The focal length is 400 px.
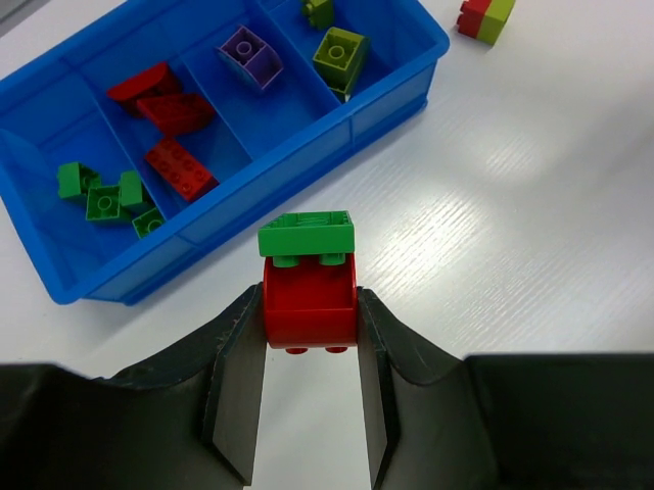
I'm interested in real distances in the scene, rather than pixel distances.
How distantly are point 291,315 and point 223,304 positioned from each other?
23.2 cm

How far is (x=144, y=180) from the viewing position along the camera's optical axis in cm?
32.3

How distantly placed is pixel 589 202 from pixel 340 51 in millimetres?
252

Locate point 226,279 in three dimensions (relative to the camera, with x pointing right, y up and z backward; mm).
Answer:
(-93, -30, -357)

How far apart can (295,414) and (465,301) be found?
0.554 feet

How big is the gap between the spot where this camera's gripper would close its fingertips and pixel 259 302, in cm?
2.8

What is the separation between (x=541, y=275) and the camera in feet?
1.096

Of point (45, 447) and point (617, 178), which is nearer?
point (45, 447)

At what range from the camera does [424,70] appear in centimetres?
31.6

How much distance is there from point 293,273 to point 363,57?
0.975 feet

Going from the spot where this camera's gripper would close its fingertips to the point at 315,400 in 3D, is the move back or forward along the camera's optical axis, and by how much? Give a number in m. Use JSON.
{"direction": "forward", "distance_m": 0.179}

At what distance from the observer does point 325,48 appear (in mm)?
351

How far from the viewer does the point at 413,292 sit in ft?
1.116

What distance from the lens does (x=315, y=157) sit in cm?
33.4

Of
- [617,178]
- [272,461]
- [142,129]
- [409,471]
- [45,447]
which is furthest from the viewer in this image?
[142,129]

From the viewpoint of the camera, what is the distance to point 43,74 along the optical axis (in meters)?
0.329

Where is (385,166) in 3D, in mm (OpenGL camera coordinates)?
(50, 72, -367)

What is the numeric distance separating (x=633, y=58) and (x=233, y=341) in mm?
457

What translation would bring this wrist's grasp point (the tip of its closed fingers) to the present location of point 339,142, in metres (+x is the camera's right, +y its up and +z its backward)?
(0.014, 0.105, -0.187)

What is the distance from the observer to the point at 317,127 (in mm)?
289

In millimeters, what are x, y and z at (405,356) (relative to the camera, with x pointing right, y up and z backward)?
(15, -23, -81)

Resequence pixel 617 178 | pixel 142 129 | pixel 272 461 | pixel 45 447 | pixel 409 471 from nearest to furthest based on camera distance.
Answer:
pixel 45 447 → pixel 409 471 → pixel 272 461 → pixel 617 178 → pixel 142 129

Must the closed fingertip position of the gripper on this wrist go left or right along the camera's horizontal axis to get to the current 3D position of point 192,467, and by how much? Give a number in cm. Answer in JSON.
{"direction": "left", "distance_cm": 1.7}

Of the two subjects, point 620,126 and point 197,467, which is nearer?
point 197,467

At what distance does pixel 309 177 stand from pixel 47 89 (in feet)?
0.778

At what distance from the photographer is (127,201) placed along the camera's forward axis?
13.50 inches

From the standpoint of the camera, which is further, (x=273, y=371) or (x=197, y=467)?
(x=273, y=371)
